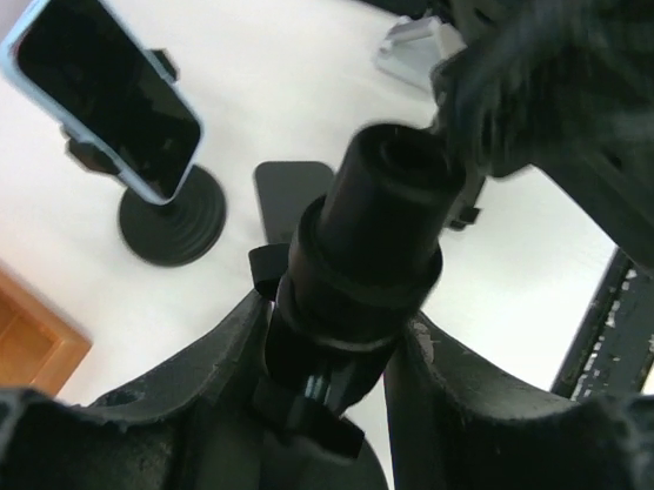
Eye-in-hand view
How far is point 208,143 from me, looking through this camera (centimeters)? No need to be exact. The camera is 54 cm from point 208,143.
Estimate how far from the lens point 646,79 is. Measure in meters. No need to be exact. Somewhere near 0.05 m.
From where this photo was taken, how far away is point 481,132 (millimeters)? I'd estimate 61 mm.
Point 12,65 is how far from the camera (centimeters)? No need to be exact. It's 25 cm away.
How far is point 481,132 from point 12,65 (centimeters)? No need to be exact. About 27 cm apart.
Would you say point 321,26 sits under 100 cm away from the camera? Yep.
